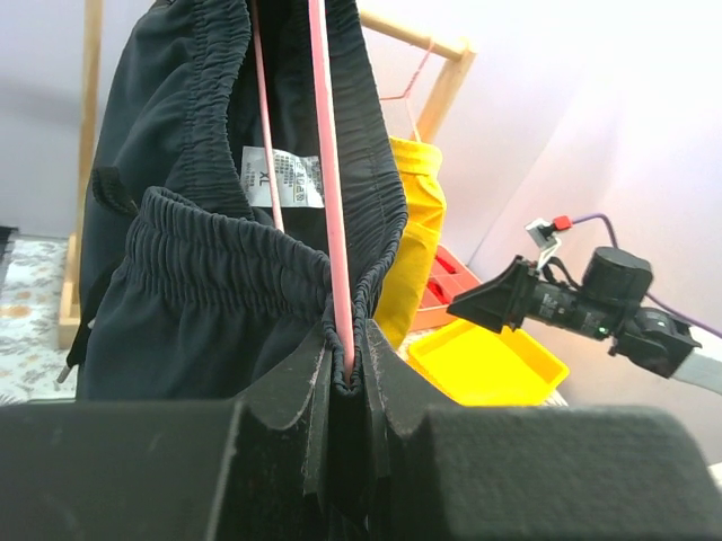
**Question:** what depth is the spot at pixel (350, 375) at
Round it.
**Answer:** 5 in from the camera.

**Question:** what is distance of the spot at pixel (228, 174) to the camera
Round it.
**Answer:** Depth: 8 in.

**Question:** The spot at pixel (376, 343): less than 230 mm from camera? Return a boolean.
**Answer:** true

